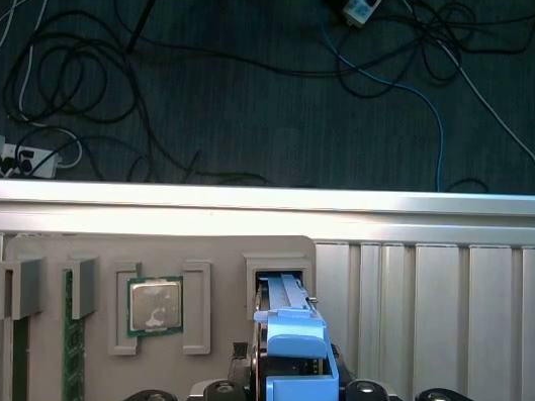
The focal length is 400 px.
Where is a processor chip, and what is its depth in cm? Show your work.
Position in the image: (154, 296)
Edge pixels: (154, 278), (154, 334)
Size in the image = 334 - 278 = 56 px
True size ≈ 3.6 cm
Depth = focal length · true size / size in the image = 400 · 3.6 / 56 = 25.7 cm
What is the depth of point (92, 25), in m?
1.10
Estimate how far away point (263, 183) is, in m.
1.10
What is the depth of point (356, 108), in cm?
112.7
